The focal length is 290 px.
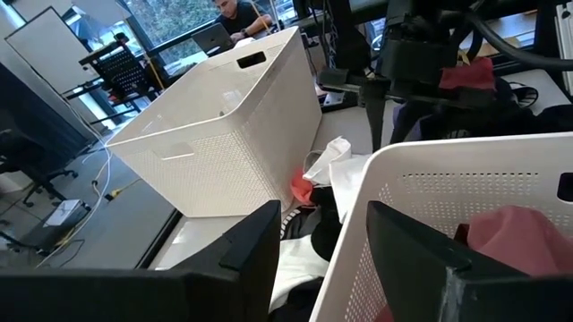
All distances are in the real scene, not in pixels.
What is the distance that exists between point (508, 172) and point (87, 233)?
3163mm

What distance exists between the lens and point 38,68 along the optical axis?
3770 millimetres

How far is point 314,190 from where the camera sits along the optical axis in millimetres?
470

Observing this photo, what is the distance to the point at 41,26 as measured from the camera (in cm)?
344.5

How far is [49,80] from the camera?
12.645ft

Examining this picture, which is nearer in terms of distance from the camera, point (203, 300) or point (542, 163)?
point (203, 300)

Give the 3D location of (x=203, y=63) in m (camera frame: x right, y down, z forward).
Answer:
(-0.224, -0.262, 0.759)

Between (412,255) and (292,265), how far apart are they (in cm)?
35.1

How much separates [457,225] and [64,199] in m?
4.066

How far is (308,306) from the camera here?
34.5 cm

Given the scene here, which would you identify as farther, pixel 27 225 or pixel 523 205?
pixel 27 225

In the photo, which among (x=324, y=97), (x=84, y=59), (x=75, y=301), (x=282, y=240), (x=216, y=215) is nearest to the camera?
(x=75, y=301)

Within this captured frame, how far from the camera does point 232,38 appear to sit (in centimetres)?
238.5

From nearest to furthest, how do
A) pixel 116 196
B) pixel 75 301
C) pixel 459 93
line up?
pixel 75 301 → pixel 459 93 → pixel 116 196

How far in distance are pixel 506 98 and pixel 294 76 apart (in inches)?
13.62

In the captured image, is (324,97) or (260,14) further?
(260,14)

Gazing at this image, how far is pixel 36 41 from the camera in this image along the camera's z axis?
11.690 feet

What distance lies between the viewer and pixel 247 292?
6.4cm

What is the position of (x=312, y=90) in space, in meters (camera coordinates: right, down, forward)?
(0.052, -0.160, 0.638)

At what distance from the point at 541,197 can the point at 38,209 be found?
171.39 inches

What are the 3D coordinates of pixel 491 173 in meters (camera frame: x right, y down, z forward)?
(0.128, 0.006, 0.181)

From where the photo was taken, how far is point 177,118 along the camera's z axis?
65.6 centimetres

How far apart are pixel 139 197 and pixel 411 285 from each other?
301.1 centimetres
